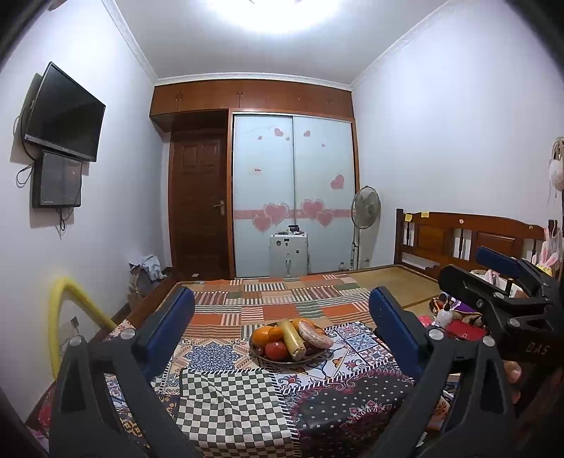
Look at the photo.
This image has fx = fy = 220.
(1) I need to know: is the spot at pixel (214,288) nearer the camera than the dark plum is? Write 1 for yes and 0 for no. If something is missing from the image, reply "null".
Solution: null
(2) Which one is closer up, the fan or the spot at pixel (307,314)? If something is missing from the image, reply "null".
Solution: the spot at pixel (307,314)
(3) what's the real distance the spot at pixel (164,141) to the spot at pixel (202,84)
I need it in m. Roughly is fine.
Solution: roughly 1.0 m
